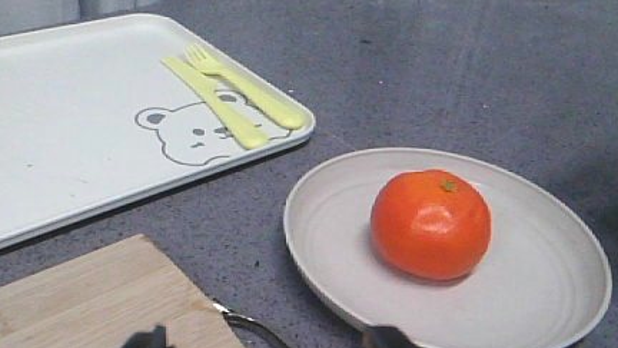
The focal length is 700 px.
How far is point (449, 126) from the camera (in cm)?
60.3
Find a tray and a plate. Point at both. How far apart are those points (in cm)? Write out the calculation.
Tray: pixel (55, 126), depth ≈ 54.1 cm
Plate: pixel (535, 297), depth ≈ 43.4 cm
Gap across the image ≈ 34.8 cm
Depth gap = 54.1 - 43.4 = 10.7 cm
Total distance = √(gap across the image² + depth gap²) = √(34.8² + 10.7²) = 36.4 cm
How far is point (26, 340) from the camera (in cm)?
35.2
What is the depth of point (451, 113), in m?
0.622
